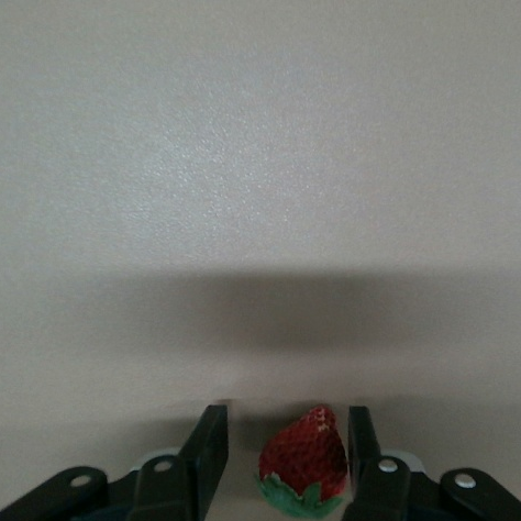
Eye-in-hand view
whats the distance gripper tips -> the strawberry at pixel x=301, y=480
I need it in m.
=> Distance is 0.028 meters.
